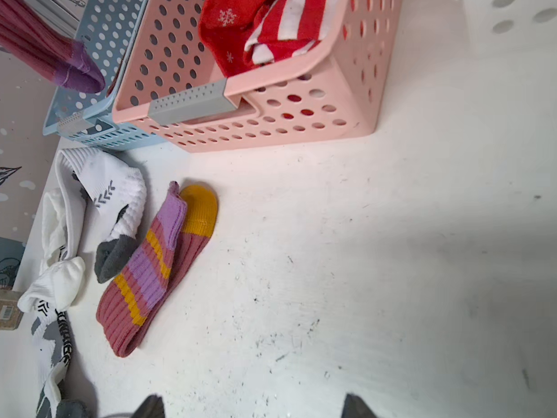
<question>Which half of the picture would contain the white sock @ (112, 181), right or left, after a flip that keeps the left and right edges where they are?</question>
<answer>left</answer>
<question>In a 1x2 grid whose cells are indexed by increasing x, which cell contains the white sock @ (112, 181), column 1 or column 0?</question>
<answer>column 0</answer>
